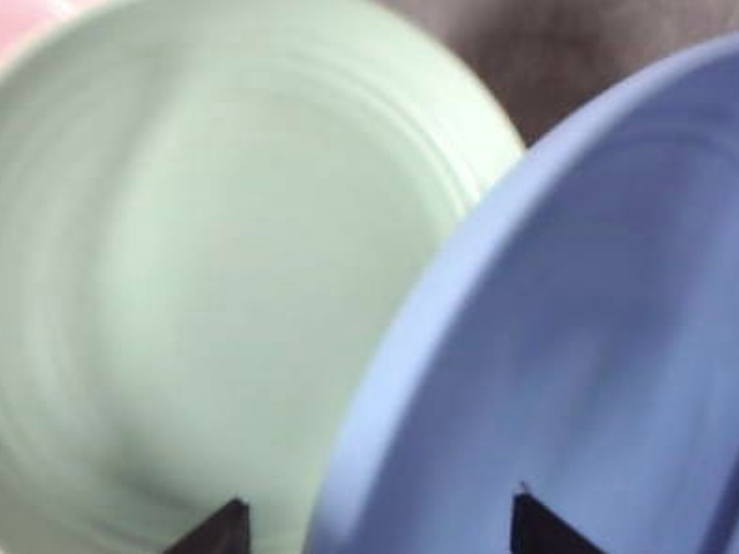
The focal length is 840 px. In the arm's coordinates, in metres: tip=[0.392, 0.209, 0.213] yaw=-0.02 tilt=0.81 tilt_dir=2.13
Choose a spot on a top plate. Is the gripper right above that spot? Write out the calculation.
Top plate: at (176, 228)
Where the gripper would land: (391, 526)
Offset right in the picture ≈ -0.113 m
Offset up in the picture ≈ 0.095 m
Picture right, in the arm's axes = (cos(yaw), sin(yaw)) = (cos(-0.02), sin(-0.02)) = (1.000, -0.020)
Picture up, in the arm's axes = (-sin(yaw), cos(yaw)) = (0.020, 1.000)
Move = offset right × picture right + offset up × picture up = -0.113 × (1.000, -0.020) + 0.095 × (0.020, 1.000) = (-0.111, 0.097) m
Target = tip + move = (0.392, 0.209) + (-0.111, 0.097) = (0.281, 0.306) m
Distance to move = √((-0.111)² + 0.097²) = 0.147 m
Lined up (within 0.02 m)? 0.147 ≥ 0.02, so no
